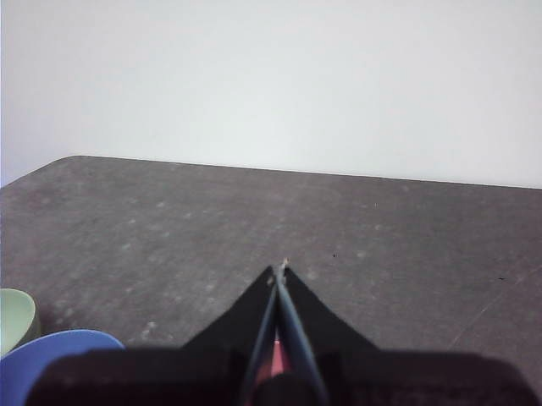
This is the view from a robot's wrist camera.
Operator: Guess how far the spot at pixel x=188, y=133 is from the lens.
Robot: ~34 inches
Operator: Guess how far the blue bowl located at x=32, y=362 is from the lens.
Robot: ~14 inches
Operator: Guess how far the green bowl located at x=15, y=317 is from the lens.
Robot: ~17 inches
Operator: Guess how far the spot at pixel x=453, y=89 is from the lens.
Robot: ~27 inches
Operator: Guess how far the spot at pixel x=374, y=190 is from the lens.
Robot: ~29 inches
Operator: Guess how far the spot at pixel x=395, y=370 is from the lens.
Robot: ~2 inches
